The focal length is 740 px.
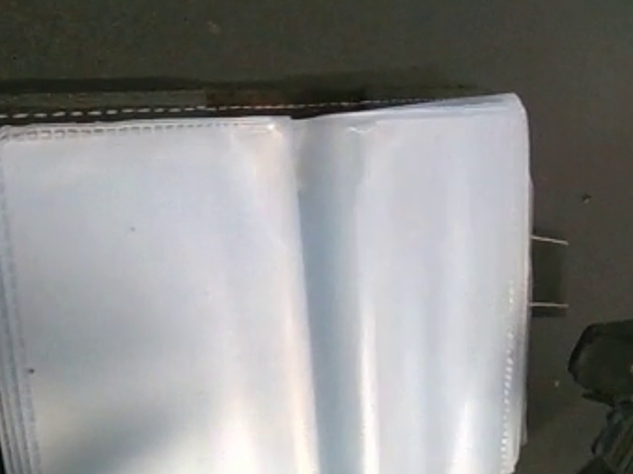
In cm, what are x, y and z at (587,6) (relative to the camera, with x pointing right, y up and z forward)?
(8.3, 7.1, 24.7)

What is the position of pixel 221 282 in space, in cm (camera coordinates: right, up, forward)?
(-1.6, -0.8, 12.1)

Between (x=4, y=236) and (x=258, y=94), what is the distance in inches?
2.47

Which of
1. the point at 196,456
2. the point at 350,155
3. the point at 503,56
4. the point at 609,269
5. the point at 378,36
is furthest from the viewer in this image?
the point at 609,269

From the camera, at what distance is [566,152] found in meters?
0.24

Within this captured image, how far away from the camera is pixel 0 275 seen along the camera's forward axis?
93 mm

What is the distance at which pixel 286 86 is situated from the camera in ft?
0.48

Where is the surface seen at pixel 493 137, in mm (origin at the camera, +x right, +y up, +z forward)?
(39, 22, 174)

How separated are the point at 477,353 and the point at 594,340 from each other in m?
0.05

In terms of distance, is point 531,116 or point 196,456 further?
point 531,116

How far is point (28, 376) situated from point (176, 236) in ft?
0.10

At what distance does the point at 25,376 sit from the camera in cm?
9.6

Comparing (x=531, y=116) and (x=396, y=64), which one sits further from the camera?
(x=531, y=116)

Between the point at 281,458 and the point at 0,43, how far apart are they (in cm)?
8.4

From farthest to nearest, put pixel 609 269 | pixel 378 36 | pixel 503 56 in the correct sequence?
pixel 609 269, pixel 503 56, pixel 378 36

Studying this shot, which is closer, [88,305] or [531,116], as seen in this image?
[88,305]

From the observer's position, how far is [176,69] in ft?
0.42

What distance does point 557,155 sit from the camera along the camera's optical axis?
234 mm

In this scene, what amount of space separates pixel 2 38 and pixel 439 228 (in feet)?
0.31

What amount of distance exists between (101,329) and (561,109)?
0.17 meters

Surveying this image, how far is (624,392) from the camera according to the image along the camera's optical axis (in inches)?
8.10

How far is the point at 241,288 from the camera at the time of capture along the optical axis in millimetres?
125

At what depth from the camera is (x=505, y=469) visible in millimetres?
185
